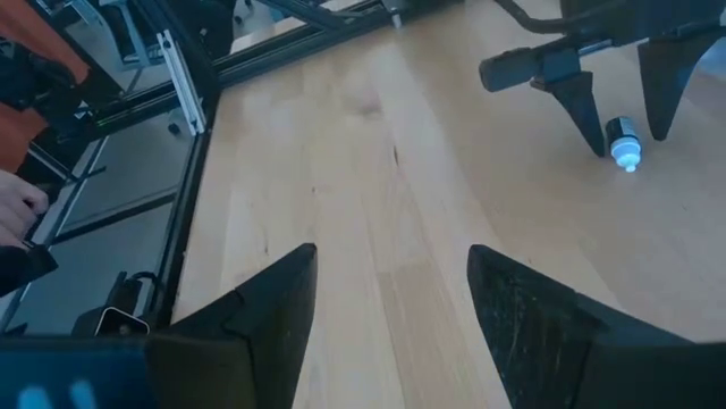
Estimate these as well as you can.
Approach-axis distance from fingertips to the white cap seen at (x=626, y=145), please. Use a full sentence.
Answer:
Counting only the direction the gripper points, the white cap seen at (x=626, y=145) is ahead of the jaw tips by 16.9 cm.
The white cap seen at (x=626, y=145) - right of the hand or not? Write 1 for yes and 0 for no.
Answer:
1
